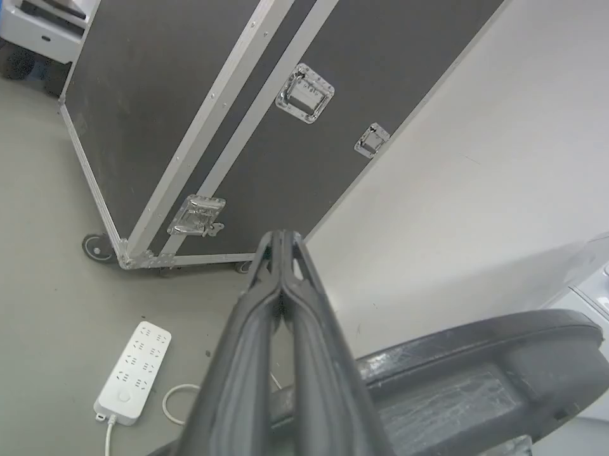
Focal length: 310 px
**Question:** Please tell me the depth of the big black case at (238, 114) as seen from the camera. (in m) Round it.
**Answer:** 0.69 meters

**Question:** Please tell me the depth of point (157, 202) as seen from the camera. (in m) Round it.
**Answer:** 0.72 meters

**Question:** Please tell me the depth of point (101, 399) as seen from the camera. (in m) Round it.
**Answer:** 0.61 meters

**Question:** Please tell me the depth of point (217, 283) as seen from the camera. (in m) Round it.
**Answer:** 1.15 meters

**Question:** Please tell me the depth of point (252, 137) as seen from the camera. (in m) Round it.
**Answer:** 0.75 meters

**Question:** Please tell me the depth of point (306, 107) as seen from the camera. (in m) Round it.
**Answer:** 0.80 meters

